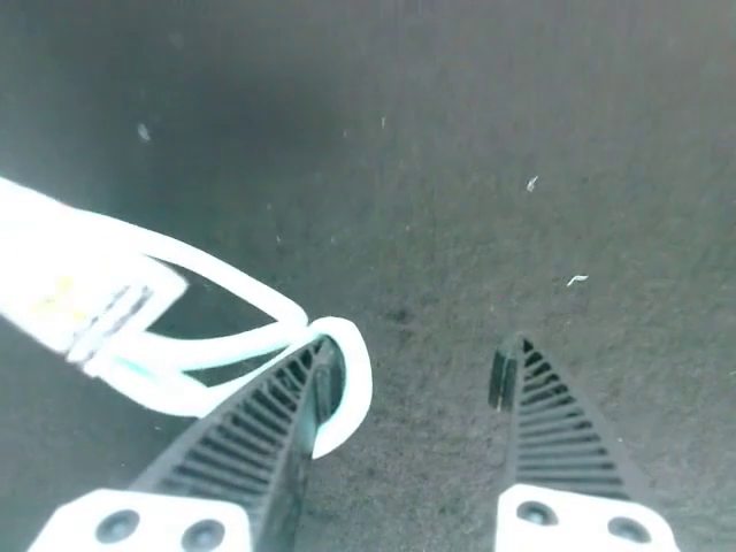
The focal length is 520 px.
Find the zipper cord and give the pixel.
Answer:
(358, 386)

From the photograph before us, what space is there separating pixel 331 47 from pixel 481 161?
0.323 feet

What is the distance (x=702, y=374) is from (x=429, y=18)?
221 millimetres

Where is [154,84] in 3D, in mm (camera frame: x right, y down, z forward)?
(-113, -100, 283)

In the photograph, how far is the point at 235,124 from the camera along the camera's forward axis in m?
0.280

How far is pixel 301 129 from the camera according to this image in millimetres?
277

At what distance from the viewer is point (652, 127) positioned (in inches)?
10.17

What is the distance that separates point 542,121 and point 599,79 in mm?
34

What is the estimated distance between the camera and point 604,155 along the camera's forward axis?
0.854 ft

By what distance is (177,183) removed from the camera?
0.280m

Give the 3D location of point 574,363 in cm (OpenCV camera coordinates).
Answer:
(10.3, 4.7, 25.7)

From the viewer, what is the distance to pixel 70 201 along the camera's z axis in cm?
27.9

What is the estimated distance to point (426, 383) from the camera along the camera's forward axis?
26.1 cm

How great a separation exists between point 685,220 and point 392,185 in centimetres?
14.5

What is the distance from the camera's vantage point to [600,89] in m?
0.261
